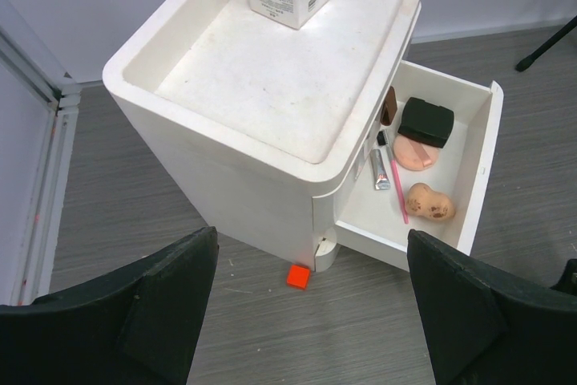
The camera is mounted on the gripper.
Question: In the direction the fingers point, how far is the drawer near <420, 79> ahead of the jaws? Roughly is fine.
Answer: 32 cm

Question: To get my fingers lined up with the drawer near <420, 79>, which way and how far do I move sideways? Roughly is fine.
Answer: 14 cm right

